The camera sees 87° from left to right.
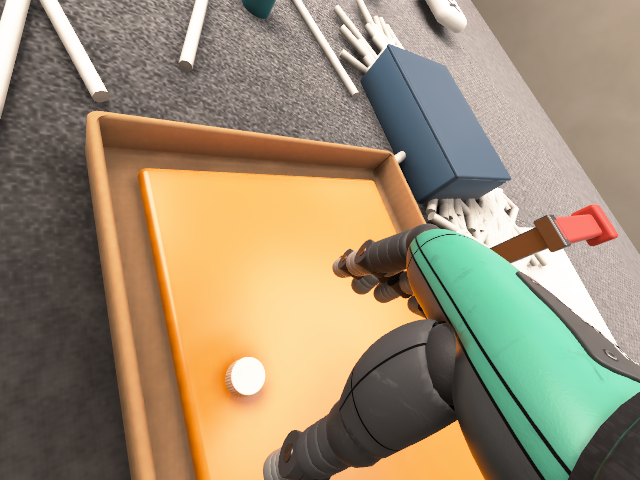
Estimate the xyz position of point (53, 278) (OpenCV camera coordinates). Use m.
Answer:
(-0.198, 0.029, 0.250)

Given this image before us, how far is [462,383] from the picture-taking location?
80 millimetres

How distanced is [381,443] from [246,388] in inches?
6.89

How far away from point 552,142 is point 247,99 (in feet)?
4.333

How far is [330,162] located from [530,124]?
113.0 centimetres

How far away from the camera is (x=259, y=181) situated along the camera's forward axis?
0.367m

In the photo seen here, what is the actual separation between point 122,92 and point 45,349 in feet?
0.854

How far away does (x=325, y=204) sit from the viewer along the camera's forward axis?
1.338ft

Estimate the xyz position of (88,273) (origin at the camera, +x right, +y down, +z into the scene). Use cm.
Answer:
(-18.1, 2.6, 26.4)

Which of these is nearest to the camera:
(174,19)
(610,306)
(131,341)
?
(131,341)

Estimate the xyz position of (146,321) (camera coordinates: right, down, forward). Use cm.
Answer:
(-13.6, 6.4, 26.4)

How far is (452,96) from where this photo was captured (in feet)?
2.100

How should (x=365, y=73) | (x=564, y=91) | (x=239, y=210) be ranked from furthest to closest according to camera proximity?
(x=564, y=91), (x=365, y=73), (x=239, y=210)

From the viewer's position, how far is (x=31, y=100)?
0.298 meters

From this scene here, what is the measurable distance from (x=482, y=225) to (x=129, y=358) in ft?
1.946

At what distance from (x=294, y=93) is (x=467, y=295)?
1.623 feet

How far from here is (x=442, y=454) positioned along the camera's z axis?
1.115 feet

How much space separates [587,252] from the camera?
95.0 centimetres

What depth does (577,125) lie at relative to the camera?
1727 mm

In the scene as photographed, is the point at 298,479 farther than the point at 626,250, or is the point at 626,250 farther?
the point at 626,250

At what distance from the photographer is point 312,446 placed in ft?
0.402

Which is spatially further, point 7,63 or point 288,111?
point 288,111

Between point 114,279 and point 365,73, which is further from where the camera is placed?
point 365,73
